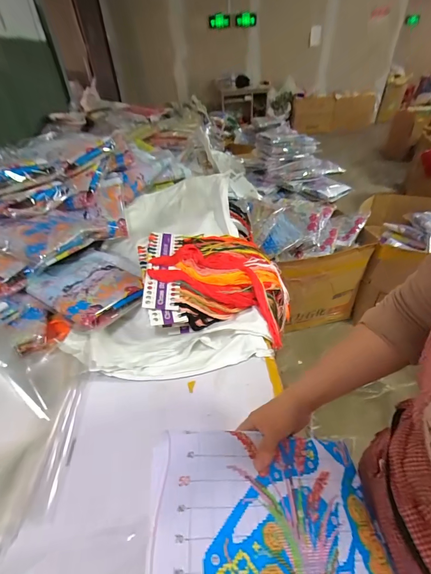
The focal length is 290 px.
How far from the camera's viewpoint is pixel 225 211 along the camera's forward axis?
1.066 m

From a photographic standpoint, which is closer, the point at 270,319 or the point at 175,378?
the point at 175,378

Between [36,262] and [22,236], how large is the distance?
9.1cm

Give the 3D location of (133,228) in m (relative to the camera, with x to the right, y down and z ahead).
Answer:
(-0.311, -0.222, 1.087)

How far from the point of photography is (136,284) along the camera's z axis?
0.770 m

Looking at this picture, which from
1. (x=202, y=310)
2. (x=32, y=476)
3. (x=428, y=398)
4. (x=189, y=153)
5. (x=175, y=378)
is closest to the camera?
(x=428, y=398)

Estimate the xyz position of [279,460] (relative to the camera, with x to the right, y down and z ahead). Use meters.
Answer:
(0.091, 0.247, 0.408)

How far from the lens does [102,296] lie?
71.1 cm

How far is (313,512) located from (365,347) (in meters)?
0.226

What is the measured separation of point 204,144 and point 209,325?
1.882 metres

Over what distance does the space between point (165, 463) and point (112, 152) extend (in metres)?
1.135

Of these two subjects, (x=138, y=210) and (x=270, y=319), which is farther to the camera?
(x=138, y=210)

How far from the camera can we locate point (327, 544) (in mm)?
353

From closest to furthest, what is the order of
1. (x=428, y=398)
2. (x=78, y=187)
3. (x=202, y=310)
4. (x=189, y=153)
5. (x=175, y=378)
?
(x=428, y=398) < (x=175, y=378) < (x=202, y=310) < (x=78, y=187) < (x=189, y=153)

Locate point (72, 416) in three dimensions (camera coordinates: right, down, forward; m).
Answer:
(-0.289, 0.260, 0.576)

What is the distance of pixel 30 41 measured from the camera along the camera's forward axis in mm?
1873

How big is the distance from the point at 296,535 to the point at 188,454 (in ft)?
0.536

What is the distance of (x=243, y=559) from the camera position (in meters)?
0.318

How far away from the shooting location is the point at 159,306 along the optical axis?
0.678 metres

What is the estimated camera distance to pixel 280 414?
1.376ft

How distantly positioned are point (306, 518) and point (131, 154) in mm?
1273

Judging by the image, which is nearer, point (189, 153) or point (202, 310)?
point (202, 310)

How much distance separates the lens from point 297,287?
1405mm
